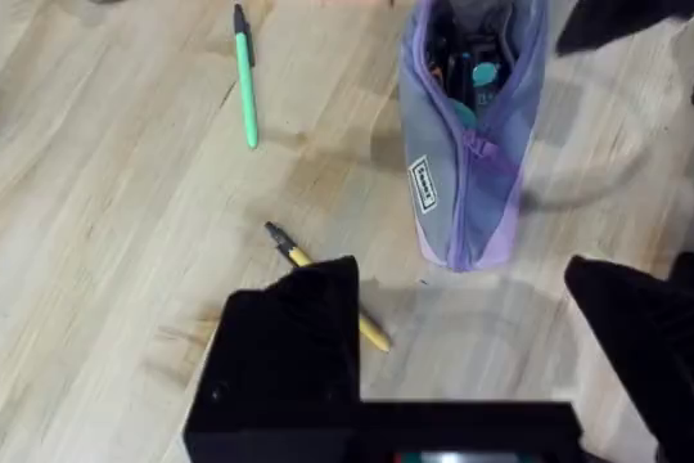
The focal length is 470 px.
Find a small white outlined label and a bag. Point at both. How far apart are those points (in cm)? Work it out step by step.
Small white outlined label: at (418, 169), depth ≈ 34.9 cm
Bag: at (464, 161), depth ≈ 30.7 cm
Offset in the image plane ≈ 2.5 cm
Depth offset = 34.9 - 30.7 = 4.2 cm
Total distance = sqrt(offset in the image plane^2 + depth offset^2) = sqrt(2.5^2 + 4.2^2) = 4.9 cm
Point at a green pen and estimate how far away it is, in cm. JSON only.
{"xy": [240, 26], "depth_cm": 44.0}
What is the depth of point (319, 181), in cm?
41.1
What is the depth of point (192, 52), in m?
0.449
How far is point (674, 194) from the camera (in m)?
0.383
